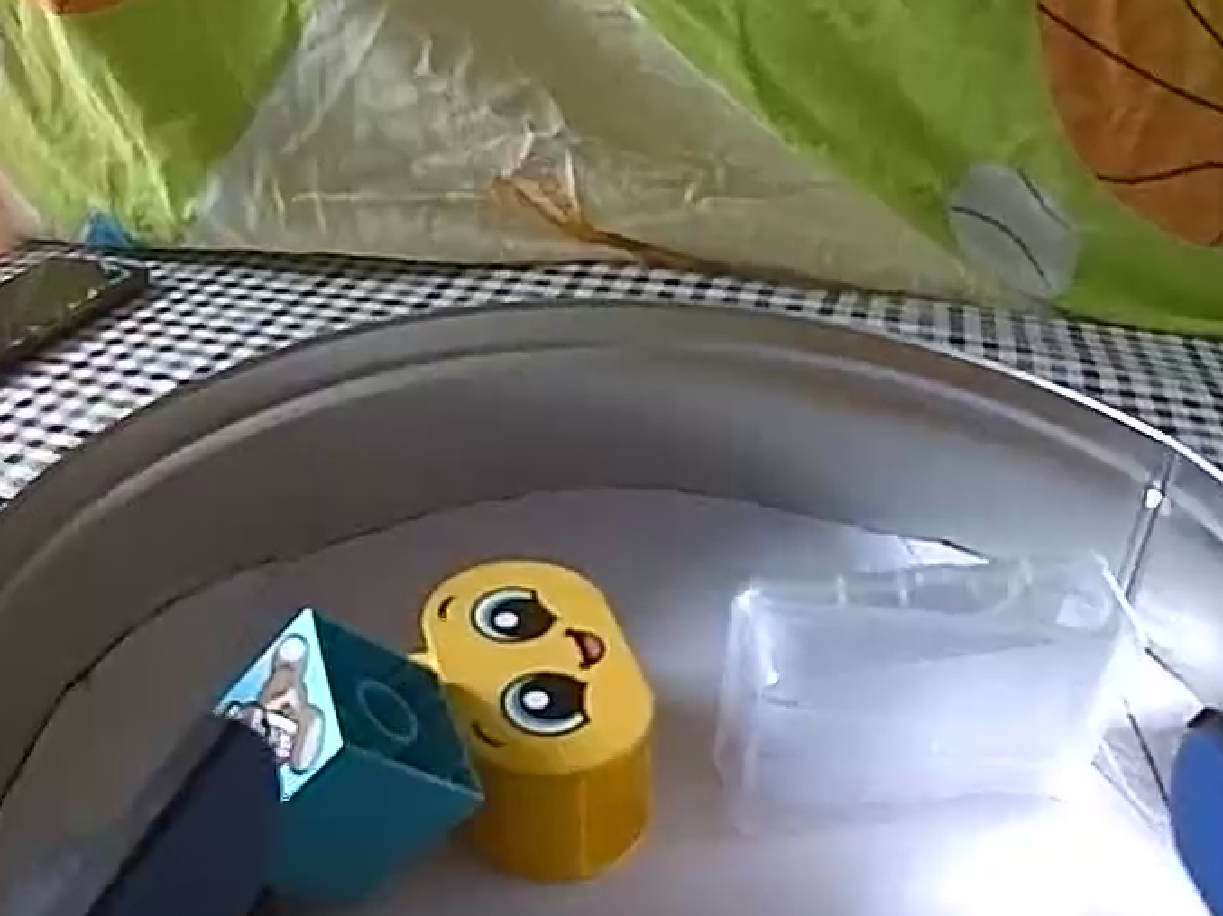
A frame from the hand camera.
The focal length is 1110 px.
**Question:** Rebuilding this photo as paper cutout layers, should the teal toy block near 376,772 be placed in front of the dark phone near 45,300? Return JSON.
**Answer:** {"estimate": "yes"}

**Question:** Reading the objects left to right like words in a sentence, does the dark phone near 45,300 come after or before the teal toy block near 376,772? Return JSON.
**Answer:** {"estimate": "before"}

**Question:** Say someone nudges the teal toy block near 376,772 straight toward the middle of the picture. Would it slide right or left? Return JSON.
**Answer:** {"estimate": "right"}

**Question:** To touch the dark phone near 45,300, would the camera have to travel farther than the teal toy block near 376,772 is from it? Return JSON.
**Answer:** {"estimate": "yes"}

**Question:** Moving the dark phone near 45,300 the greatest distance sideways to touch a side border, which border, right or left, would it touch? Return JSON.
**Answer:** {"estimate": "right"}

